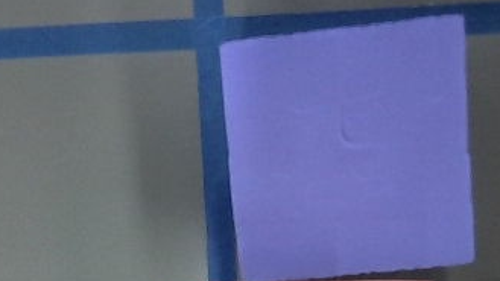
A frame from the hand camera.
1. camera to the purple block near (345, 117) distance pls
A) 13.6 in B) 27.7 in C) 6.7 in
C
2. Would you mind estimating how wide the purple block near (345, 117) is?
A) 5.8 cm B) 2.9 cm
A
